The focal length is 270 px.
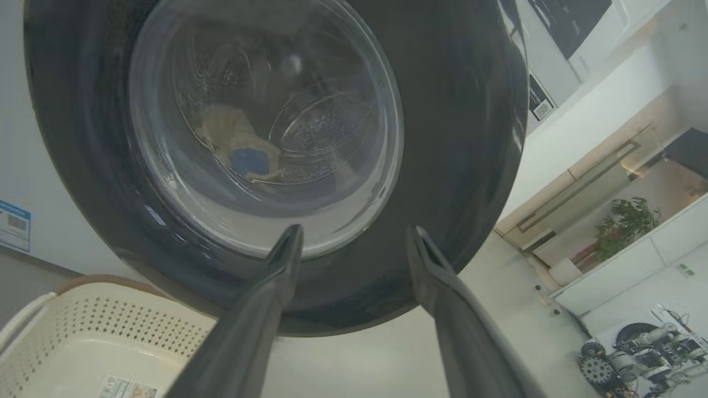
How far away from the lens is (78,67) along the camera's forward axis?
0.247 meters

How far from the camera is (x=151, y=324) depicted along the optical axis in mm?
419

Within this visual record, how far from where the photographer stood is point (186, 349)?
45.2cm

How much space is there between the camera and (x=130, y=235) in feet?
1.014

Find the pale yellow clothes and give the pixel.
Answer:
(232, 132)

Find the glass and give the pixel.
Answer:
(324,129)

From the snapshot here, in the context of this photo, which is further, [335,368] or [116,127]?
[335,368]

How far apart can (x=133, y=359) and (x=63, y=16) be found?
0.500m

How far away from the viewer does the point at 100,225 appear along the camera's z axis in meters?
0.299

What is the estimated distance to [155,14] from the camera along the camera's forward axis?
260 millimetres

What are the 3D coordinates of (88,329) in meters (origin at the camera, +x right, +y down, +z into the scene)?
(-0.402, 0.208, 0.389)

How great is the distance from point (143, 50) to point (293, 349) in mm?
657

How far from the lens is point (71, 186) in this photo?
284 mm

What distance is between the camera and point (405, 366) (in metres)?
0.837

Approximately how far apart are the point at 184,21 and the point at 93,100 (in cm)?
12.6

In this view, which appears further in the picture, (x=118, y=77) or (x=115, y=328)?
(x=115, y=328)

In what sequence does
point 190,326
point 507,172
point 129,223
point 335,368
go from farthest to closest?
1. point 335,368
2. point 190,326
3. point 129,223
4. point 507,172

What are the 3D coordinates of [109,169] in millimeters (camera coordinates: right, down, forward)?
(-277, -27, 298)

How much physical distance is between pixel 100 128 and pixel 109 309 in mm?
282
